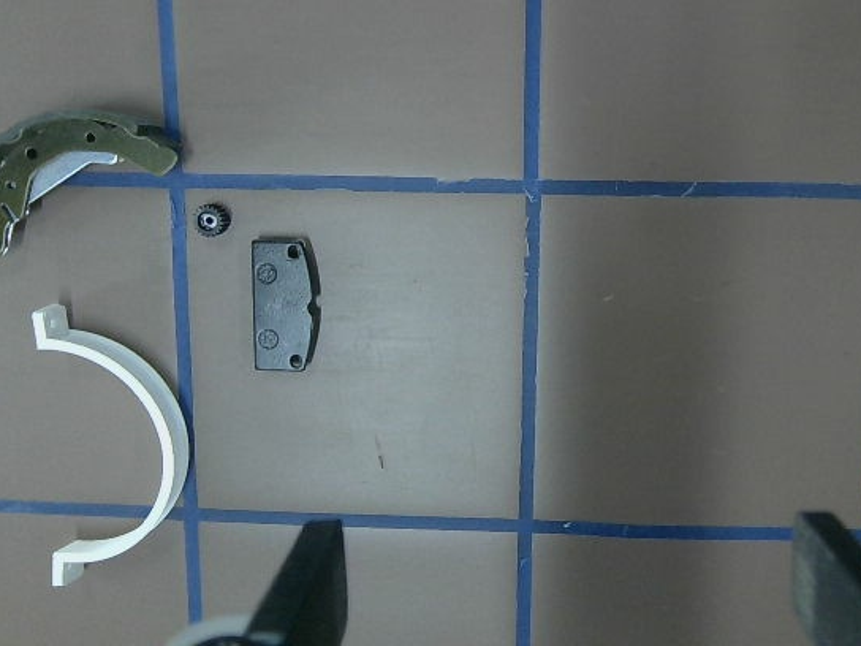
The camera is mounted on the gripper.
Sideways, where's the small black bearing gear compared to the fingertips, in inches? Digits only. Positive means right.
-8.3
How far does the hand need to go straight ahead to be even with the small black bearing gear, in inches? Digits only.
13.2
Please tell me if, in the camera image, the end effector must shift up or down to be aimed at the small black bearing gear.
up
